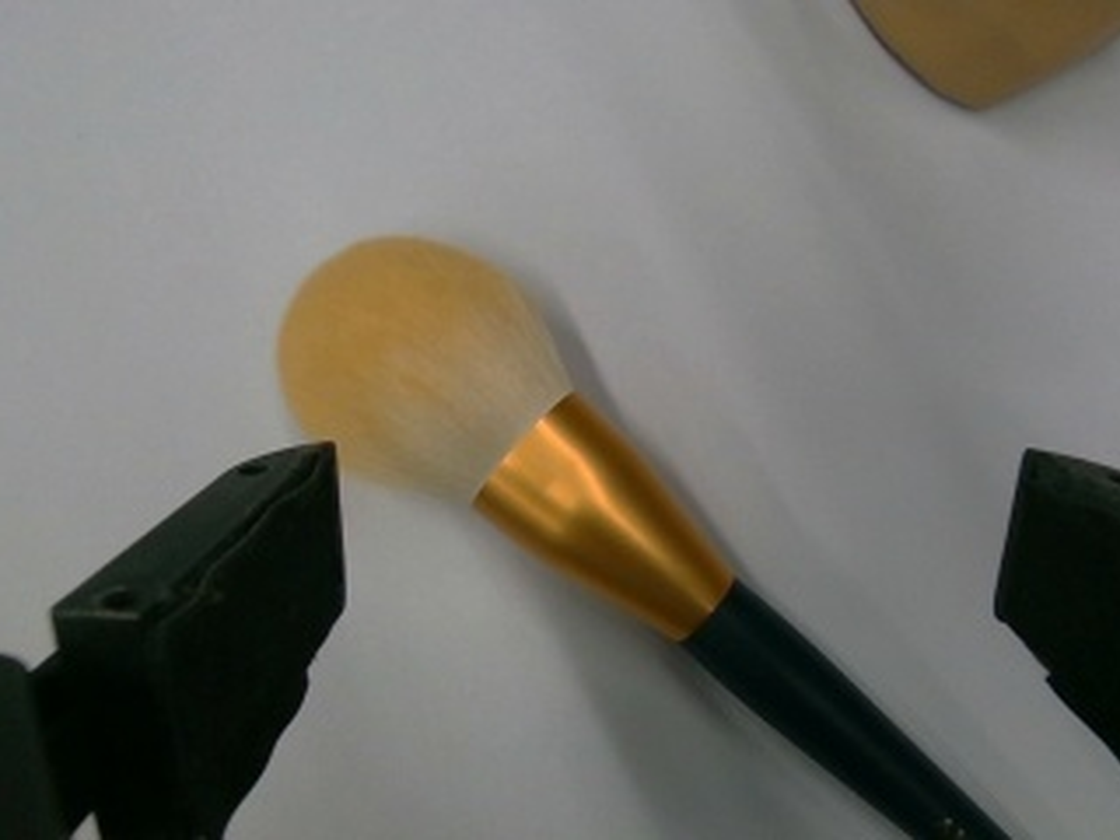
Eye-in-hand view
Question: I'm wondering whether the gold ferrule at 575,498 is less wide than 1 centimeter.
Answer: no

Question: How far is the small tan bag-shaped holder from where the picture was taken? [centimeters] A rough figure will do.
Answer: approx. 15 centimeters

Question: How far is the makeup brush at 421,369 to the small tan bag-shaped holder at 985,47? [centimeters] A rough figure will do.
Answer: approx. 13 centimeters

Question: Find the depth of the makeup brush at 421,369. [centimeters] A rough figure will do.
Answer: approx. 13 centimeters

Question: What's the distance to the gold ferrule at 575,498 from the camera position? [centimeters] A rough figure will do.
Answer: approx. 14 centimeters

